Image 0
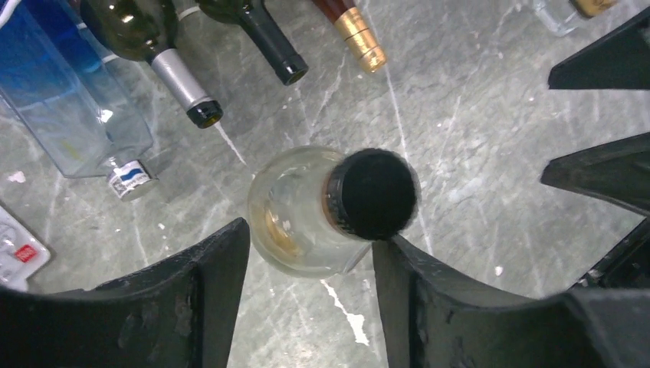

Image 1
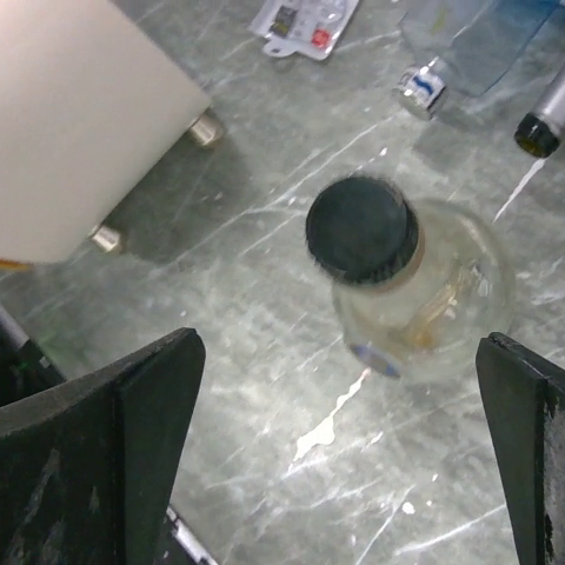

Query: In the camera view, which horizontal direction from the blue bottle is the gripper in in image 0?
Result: right
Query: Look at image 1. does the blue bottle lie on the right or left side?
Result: right
